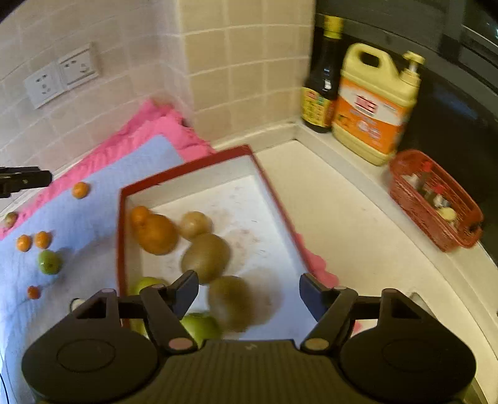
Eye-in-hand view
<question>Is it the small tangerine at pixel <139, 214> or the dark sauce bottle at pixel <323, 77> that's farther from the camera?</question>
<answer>Farther: the dark sauce bottle</answer>
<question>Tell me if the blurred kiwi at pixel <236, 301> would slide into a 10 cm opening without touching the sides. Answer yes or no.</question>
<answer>yes</answer>
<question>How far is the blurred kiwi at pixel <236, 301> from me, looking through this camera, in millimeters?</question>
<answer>About 237 mm.</answer>
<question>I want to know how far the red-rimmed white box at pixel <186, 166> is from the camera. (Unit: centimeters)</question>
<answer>34.6 cm or so.</answer>
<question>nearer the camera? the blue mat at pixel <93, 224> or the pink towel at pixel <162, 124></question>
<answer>The blue mat.</answer>
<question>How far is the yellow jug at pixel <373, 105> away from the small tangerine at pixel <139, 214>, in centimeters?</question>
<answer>About 43.3 cm apart.</answer>
